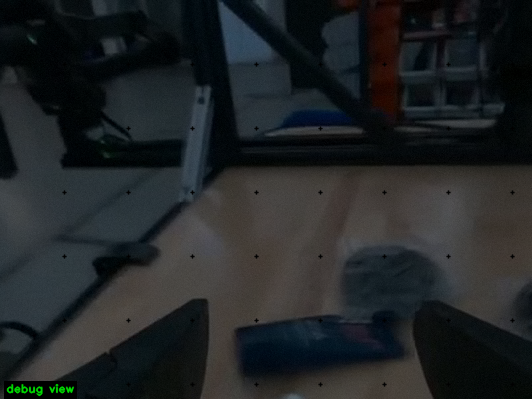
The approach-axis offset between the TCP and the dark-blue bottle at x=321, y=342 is 12 centimetres.
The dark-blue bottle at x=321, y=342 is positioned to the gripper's right.
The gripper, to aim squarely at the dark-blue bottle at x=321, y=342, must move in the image down.
